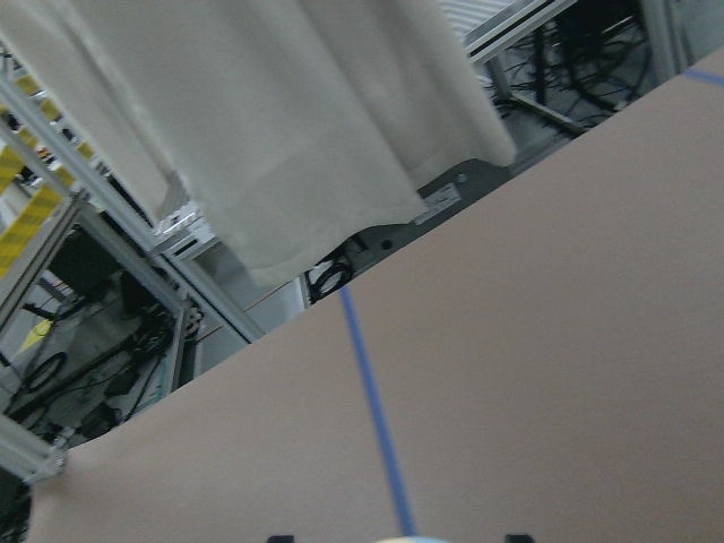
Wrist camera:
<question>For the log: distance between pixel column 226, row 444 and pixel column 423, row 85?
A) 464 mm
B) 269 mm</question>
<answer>A</answer>
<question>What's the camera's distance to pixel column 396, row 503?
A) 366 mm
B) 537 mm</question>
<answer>A</answer>
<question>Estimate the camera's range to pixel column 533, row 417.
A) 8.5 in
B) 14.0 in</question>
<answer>B</answer>
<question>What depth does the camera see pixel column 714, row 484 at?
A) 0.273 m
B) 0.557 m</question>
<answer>A</answer>
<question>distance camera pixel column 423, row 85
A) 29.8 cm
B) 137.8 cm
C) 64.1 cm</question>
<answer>C</answer>
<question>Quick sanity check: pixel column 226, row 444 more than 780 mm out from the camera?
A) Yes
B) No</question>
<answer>B</answer>
